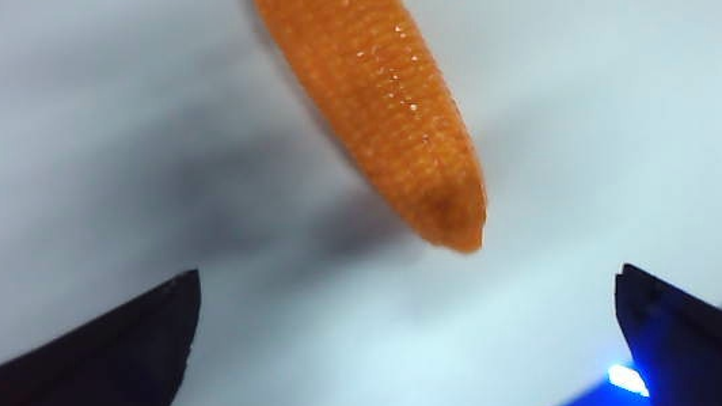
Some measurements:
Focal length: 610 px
Would the tool's pointing direction hit within 2 in of the orange corn?
Answer: yes
I need the approach-axis distance from the fingertips to the orange corn. I need it in inches.
Answer: 3.8 in
